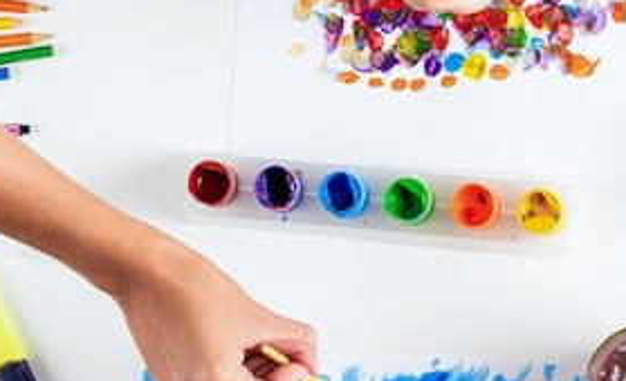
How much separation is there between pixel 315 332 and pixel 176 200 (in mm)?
213

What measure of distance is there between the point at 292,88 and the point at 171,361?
309 millimetres

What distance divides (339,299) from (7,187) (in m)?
0.36

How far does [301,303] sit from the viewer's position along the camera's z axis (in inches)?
43.0

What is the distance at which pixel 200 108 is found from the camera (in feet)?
3.68

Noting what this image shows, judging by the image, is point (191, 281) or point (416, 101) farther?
point (416, 101)

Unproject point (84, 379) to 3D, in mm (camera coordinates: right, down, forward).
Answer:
(-214, 178, 1124)

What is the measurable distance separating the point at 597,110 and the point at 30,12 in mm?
536

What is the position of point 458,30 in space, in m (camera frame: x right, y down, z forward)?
(0.13, -0.14, 1.09)

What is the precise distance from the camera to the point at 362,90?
110 cm

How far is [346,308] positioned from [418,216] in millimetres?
109

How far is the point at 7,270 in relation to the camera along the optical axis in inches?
45.1

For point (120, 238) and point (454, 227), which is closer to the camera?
point (120, 238)

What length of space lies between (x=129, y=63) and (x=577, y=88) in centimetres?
42

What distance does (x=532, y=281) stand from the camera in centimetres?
106

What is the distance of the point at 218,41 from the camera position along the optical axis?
3.70 ft

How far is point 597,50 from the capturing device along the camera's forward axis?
3.50 feet

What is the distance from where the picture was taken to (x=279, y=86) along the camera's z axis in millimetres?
1110

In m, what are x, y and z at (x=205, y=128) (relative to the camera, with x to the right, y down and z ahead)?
(-0.10, -0.06, 1.12)

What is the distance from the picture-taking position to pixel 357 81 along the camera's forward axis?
1.10 metres
